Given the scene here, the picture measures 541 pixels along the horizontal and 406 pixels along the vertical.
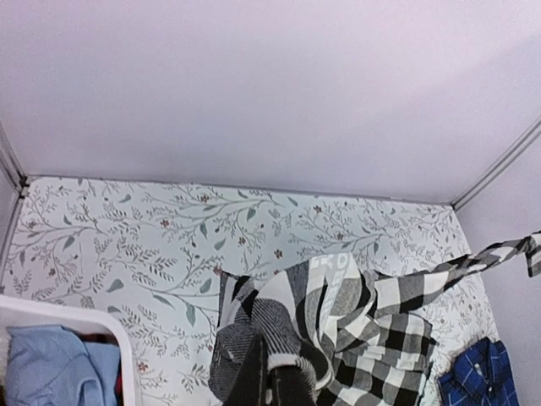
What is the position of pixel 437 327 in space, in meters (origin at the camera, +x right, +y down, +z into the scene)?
(0.374, 0.283, 0.516)

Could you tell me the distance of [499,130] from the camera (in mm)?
536

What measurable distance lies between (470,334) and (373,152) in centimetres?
50.5

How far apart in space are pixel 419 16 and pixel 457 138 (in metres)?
0.336

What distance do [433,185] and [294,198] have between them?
0.408m

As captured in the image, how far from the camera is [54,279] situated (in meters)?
0.370

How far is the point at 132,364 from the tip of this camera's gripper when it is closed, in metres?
0.200

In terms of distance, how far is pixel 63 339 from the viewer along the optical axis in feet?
0.775

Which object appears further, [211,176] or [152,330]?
[211,176]

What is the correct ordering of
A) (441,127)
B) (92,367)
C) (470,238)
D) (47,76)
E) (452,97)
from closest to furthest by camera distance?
1. (92,367)
2. (47,76)
3. (452,97)
4. (441,127)
5. (470,238)

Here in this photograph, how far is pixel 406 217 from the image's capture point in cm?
67.9

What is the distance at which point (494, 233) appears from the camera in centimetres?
66.5

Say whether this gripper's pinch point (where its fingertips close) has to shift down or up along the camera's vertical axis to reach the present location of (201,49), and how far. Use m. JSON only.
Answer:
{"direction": "up", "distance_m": 0.251}

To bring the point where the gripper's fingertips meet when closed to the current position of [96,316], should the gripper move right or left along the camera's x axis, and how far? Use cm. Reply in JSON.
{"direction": "left", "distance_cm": 16.6}

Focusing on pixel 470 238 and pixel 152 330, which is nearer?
pixel 152 330

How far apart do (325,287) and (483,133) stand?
0.659m

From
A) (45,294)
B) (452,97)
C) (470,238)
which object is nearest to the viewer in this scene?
(45,294)

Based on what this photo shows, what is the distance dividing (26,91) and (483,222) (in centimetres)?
113.3

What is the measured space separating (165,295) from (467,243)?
86.6 centimetres

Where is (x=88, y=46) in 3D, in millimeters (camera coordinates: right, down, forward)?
(-242, -205, 299)

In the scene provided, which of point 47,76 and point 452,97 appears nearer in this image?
point 47,76

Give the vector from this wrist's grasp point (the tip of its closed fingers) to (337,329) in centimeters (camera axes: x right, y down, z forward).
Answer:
(3.9, 2.1, 5.4)

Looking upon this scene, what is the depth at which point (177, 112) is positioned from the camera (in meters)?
0.425

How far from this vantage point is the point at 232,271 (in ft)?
1.567

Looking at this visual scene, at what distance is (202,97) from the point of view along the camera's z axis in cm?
40.9

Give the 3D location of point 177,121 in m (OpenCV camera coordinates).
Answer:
(-0.145, -0.125, 0.438)

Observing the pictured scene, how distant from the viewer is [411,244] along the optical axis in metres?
0.632
